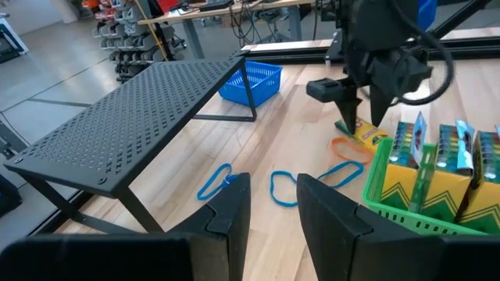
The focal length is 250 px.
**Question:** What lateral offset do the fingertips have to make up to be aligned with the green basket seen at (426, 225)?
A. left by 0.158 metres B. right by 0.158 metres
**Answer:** B

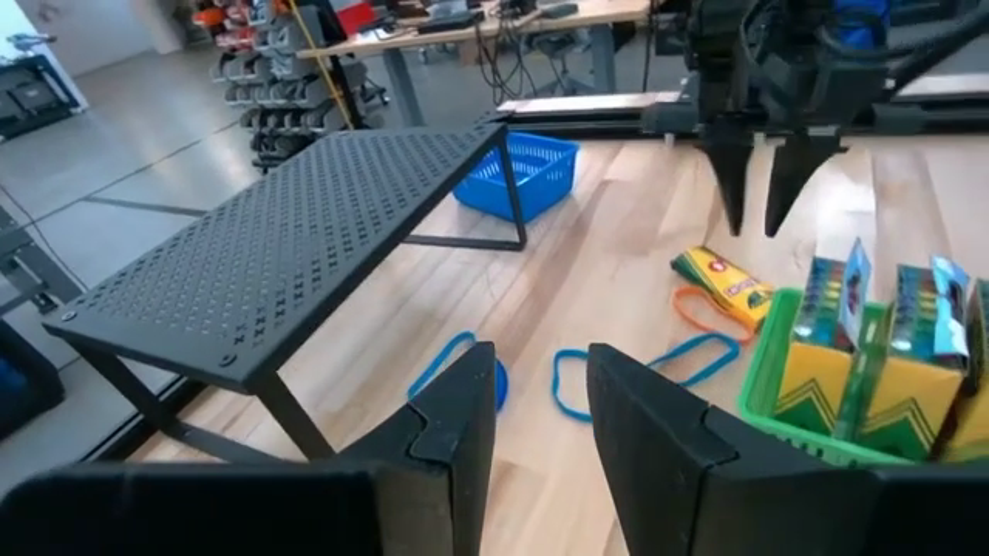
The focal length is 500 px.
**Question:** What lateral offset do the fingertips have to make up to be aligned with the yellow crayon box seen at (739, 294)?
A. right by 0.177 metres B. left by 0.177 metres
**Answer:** A

